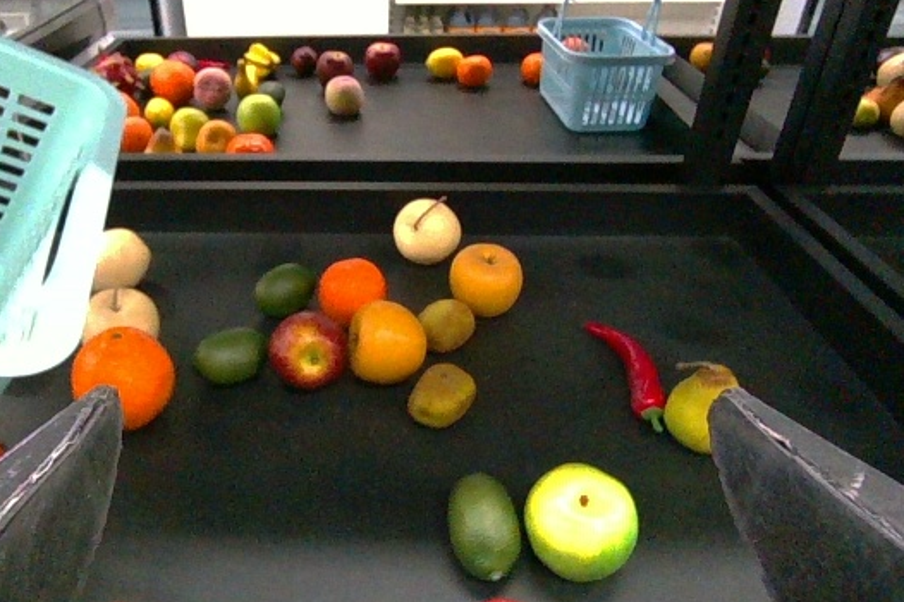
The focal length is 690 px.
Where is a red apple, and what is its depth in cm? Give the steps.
Position in the image: (306, 350)
Edge pixels: (307, 310), (307, 389)
Size in the image = 389 - 310 = 79 px
Real size: about 8.2 cm
Depth = focal length * real size / size in the image = 690 * 8.2 / 79 = 71.6 cm
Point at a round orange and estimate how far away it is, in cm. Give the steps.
Position in the image: (385, 332)
Edge pixels: (388, 301), (388, 384)
Size in the image = 384 - 301 = 83 px
Real size: about 8.6 cm
Depth = focal length * real size / size in the image = 690 * 8.6 / 83 = 71.5 cm
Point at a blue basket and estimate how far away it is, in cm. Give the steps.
Position in the image: (600, 88)
Edge pixels: (546, 60), (675, 56)
Size in the image = sqrt((675 - 546)^2 + (60 - 56)^2) = 129 px
Real size: about 24.1 cm
Depth = focal length * real size / size in the image = 690 * 24.1 / 129 = 128.9 cm
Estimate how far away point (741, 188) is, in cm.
98.2
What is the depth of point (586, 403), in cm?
70.0
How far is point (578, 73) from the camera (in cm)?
125.6
